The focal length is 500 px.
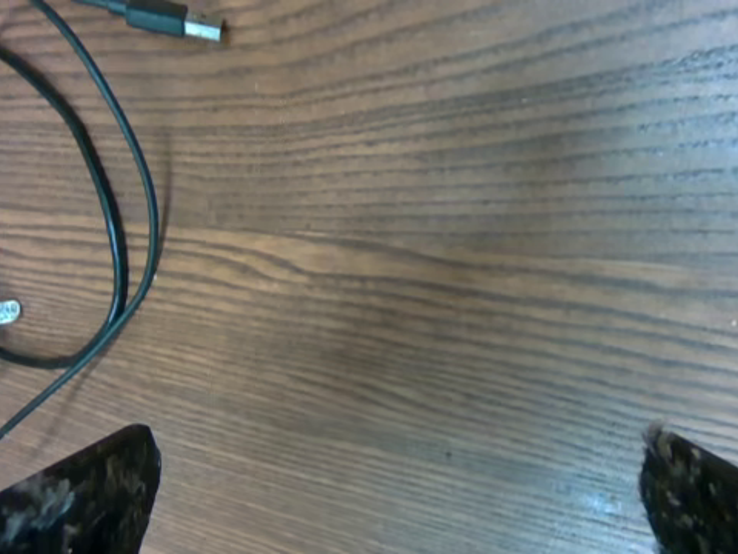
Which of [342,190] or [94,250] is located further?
[94,250]

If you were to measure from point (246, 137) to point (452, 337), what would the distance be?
0.353 feet

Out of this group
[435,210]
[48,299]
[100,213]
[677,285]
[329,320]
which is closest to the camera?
[677,285]

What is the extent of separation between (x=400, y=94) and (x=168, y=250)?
0.118 meters

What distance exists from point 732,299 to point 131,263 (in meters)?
0.229

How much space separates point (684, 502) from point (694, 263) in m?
0.088

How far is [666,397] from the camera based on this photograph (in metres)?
0.149

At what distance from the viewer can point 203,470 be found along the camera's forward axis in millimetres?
231

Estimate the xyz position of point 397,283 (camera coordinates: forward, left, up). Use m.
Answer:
(0.179, -0.010, -0.002)

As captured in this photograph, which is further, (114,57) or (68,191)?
(68,191)

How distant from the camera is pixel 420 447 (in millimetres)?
186

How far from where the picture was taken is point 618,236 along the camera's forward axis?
0.147 m

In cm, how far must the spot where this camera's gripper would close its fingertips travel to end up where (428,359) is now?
8.5

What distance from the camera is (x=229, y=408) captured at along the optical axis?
0.219 meters

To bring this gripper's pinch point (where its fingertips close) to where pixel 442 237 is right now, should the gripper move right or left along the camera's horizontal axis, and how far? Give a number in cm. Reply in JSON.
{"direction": "right", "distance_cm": 1.9}

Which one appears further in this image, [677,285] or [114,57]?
[114,57]

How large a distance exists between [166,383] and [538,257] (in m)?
0.171

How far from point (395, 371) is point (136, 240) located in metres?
0.128

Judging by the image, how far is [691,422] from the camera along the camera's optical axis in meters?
0.148

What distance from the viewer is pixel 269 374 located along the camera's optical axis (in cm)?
20.7

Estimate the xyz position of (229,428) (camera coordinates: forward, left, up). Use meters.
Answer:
(0.221, 0.060, -0.066)

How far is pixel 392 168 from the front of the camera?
0.566 ft

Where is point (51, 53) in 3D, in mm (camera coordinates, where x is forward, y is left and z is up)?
(225, 137, 97)

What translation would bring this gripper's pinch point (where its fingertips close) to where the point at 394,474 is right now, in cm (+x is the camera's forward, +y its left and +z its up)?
(9.7, -0.4, -4.2)

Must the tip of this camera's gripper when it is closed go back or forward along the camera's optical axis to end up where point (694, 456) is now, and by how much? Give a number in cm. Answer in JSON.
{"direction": "back", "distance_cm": 1.7}

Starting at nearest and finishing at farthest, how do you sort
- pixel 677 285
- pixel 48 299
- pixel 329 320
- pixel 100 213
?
pixel 677 285
pixel 329 320
pixel 100 213
pixel 48 299

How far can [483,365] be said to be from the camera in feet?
0.561
